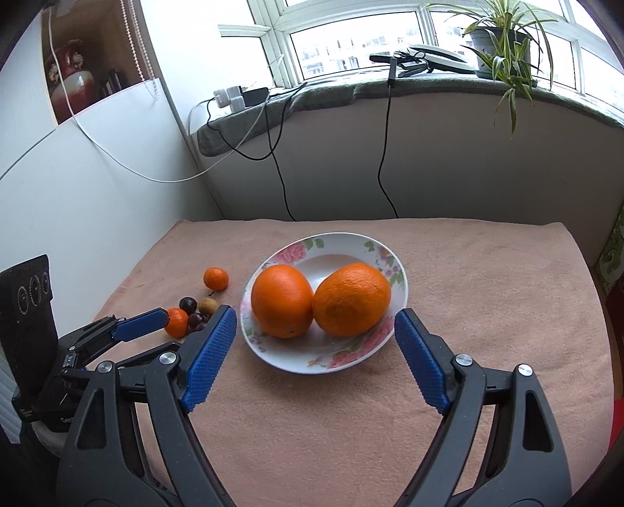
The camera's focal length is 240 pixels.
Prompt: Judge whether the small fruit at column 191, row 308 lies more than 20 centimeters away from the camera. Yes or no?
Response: yes

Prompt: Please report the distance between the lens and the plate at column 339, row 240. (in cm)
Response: 30.0 centimeters

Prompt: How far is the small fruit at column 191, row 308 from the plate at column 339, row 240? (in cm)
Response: 22.9 centimeters

